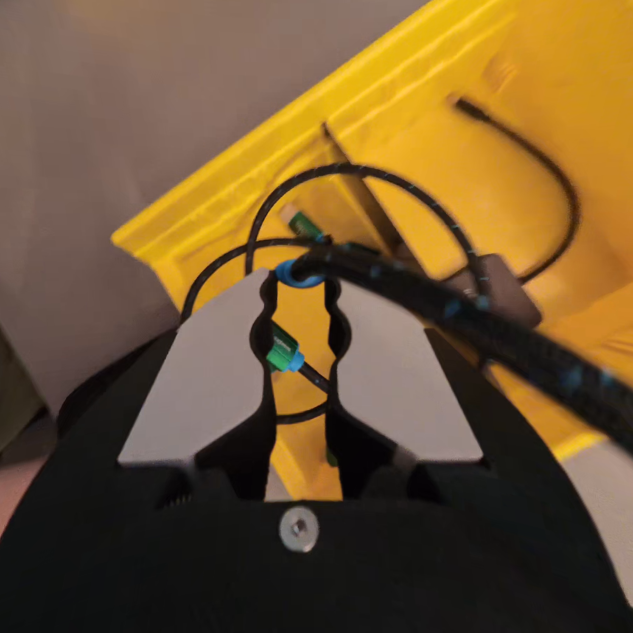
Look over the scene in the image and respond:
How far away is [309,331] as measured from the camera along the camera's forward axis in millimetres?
276

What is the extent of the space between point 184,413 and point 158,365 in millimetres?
18

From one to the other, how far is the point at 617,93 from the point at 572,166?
0.058 m

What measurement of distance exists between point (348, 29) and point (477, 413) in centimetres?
30.7

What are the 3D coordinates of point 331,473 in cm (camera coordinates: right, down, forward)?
(1.0, 10.8, 24.9)

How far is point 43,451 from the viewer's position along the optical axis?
0.440 m

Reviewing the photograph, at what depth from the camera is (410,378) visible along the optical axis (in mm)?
82

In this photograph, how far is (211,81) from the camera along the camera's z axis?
0.270m

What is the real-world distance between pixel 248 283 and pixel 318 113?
12.0 cm

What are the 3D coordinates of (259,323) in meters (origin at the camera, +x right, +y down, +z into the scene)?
(-0.017, 0.001, 0.099)

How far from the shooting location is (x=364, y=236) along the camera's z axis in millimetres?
264

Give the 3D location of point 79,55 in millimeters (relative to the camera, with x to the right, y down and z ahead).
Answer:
(-212, -233, 279)

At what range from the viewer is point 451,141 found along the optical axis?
25.2cm

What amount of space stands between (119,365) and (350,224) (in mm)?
228

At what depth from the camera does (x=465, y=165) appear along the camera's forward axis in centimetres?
25.3

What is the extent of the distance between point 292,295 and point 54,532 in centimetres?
22.7

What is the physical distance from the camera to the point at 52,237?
0.978ft

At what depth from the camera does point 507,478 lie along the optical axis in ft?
0.210
